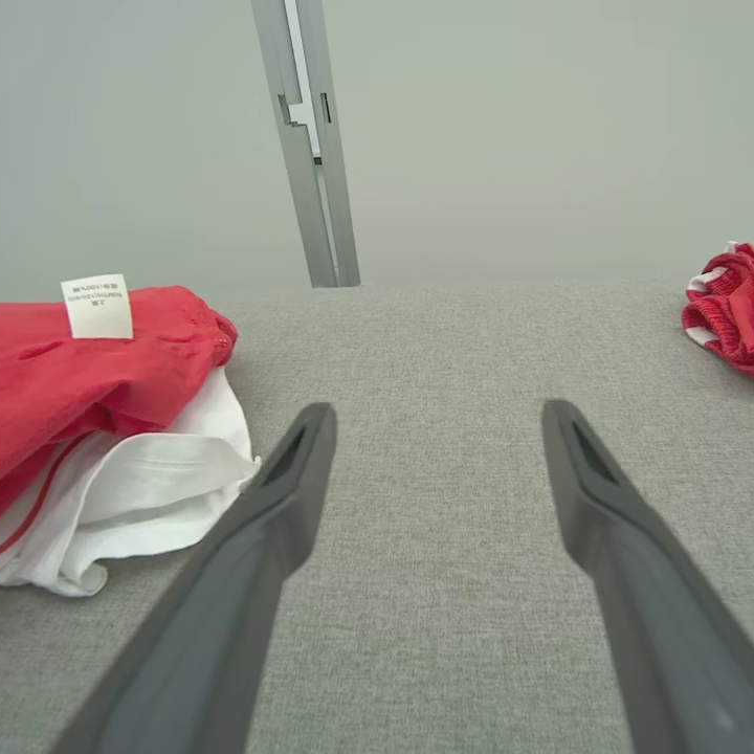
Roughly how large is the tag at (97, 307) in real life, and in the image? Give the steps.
Physical size ≈ 3.0 cm
Edge pixels: (92, 276), (103, 337)
Size in pixels = sqrt((103 - 92)^2 + (337 - 276)^2) = 62 px
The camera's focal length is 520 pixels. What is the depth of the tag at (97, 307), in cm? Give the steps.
Depth = focal length * physical size / size in pixels = 520 * 3.0 / 62 = 25.2 cm
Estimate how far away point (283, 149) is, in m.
0.701
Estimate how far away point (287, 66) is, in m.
0.646
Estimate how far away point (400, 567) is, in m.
0.215
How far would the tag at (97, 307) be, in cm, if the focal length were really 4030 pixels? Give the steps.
Depth = focal length * physical size / size in pixels = 4030 * 3.0 / 62 = 195.0 cm
